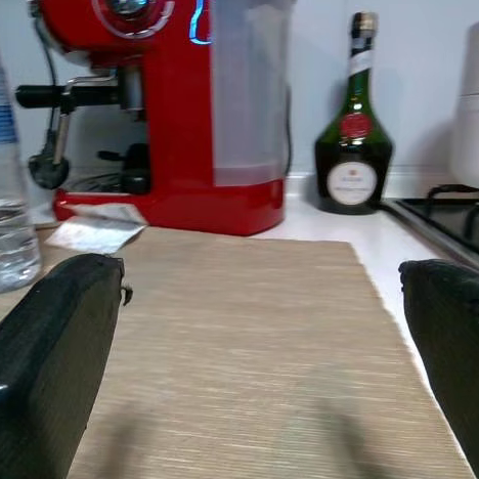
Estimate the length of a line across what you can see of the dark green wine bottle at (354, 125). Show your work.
Physical size ≈ 23.0 cm
Edge pixels: (354, 17), (354, 214)
Size in the image = 214 − 17 = 197 px
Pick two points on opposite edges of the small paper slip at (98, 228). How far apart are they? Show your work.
Physical size ≈ 8.1 cm
Edge pixels: (57, 228), (143, 228)
Size in the image = 143 − 57 = 86 px
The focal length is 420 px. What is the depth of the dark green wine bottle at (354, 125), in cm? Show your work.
Distance = focal length × physical size / size in the image = 420 × 23.0 / 197 = 49.0 cm
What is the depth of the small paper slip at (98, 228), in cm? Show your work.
Distance = focal length × physical size / size in the image = 420 × 8.1 / 86 = 39.6 cm
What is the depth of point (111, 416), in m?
0.163
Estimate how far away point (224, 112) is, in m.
0.393
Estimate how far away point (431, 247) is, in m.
0.376
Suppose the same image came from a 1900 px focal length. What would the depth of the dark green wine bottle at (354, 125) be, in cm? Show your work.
Distance = focal length × physical size / size in the image = 1900 × 23.0 / 197 = 221.8 cm
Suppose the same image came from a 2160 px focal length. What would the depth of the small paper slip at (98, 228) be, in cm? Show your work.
Distance = focal length × physical size / size in the image = 2160 × 8.1 / 86 = 203.4 cm
